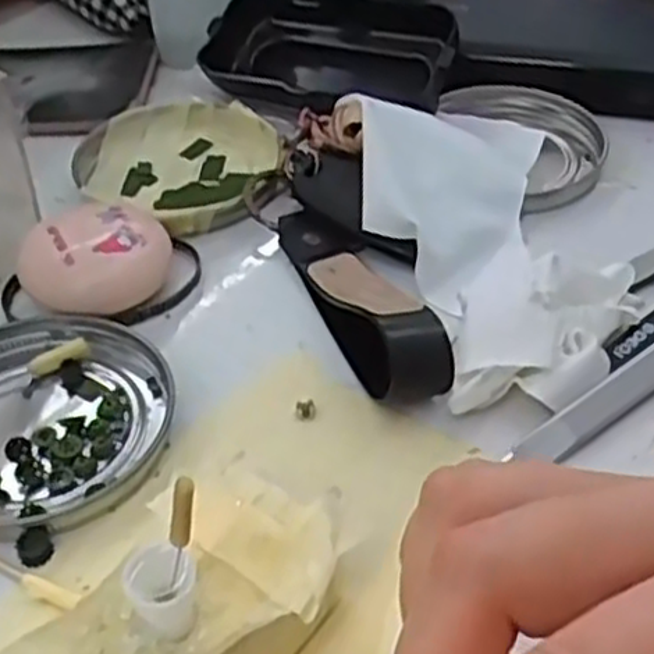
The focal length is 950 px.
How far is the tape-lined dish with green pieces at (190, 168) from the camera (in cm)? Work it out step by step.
Edges: (71, 163), (278, 163)
Actual size ≈ 8.1 cm
Size in pixels = 278 − 71 = 207 px
Distance from the camera = focal length × actual size ÷ size in pixels = 950 × 8.1 ÷ 207 = 37.2 cm
